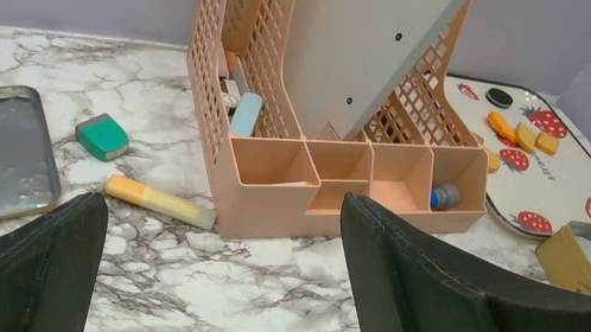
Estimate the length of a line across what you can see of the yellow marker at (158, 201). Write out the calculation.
Physical span ≈ 11.8 cm
Edge pixels: (107, 182), (213, 222)
Span in the image = sqrt((213 - 107)^2 + (222 - 182)^2) = 113 px
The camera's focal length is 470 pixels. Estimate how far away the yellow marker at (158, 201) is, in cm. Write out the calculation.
Distance = focal length * physical span / span in the image = 470 * 11.8 / 113 = 49.1 cm
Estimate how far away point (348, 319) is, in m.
0.457
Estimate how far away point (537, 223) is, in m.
0.626
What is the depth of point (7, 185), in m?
0.465
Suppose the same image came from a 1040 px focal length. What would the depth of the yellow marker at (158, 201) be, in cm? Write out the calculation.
Distance = focal length * physical span / span in the image = 1040 * 11.8 / 113 = 108.6 cm
